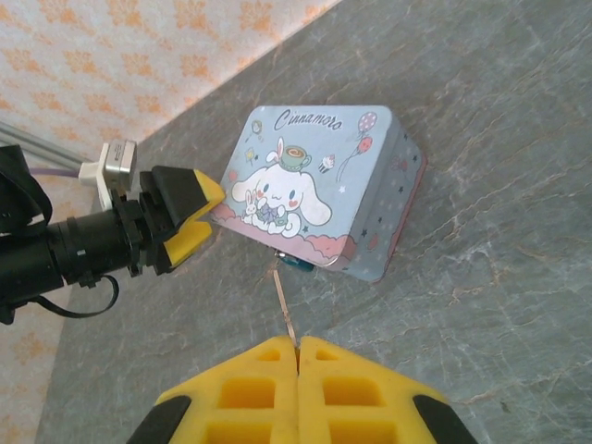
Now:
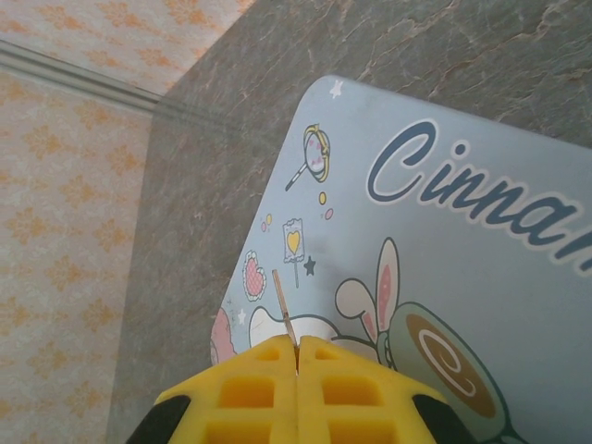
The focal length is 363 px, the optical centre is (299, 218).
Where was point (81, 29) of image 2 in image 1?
[60, 110]
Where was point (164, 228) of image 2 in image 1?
hidden
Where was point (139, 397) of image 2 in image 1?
[87, 388]
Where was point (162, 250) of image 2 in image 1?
hidden
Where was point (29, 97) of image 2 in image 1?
out of view
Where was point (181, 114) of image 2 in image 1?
[135, 170]
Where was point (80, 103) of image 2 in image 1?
[35, 166]
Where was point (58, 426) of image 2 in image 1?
out of view
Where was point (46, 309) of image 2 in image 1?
out of view
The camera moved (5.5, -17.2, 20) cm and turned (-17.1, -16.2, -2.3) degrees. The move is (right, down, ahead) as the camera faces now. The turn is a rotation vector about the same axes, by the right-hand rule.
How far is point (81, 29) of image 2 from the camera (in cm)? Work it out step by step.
Match in image 1: (60, 110)
Lens distortion: small
Corrected for the turn = (60, 110) rotated by (17.1, 16.2, 2.3) degrees = (172, -6)
Parallax in x = 172 - 81 = 91 px
Pixels from centre = 172 - 299 = -127 px
Depth = (focal length * move right - pixels from centre * move ahead) / parallax = (363 * 5.5 - (-127) * 20) / 91 = (1996.5 - (-2540)) / 91 = 4536.5 / 91 = 49.9 cm
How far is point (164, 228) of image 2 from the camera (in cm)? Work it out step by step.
Match in image 1: hidden, so can't triangulate
Estimated depth: about 49.5 cm
